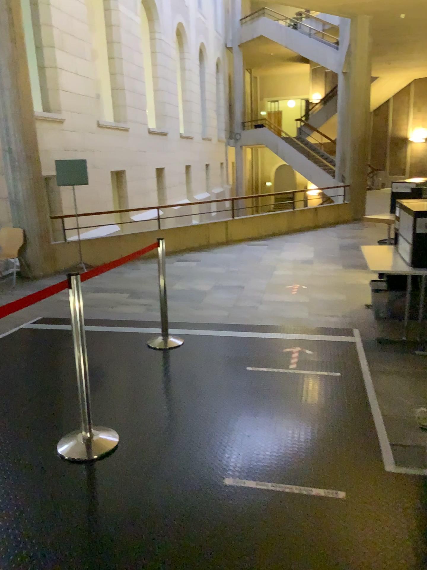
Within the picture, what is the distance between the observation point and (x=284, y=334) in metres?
4.68

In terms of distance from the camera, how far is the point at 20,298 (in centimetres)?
220

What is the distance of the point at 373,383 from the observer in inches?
141

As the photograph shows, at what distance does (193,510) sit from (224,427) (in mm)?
756

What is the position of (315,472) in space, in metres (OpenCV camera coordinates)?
(0.53, 0.99, 2.42)

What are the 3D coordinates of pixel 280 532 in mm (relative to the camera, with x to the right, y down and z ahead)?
(288, 1078, 2016)

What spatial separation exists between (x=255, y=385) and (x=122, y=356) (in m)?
1.33

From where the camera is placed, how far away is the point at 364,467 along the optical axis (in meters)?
2.47

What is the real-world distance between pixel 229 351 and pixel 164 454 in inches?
67.0

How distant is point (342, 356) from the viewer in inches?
159

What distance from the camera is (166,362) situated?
13.1ft

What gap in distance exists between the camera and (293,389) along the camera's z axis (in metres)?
3.41

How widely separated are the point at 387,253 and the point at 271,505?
3.26 m

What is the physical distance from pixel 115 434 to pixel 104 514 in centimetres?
69

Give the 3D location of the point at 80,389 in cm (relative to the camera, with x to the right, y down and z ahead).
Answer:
(-76, 63, 271)

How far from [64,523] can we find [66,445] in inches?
21.5

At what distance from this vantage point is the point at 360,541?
1942 mm

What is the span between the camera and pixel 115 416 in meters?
3.06
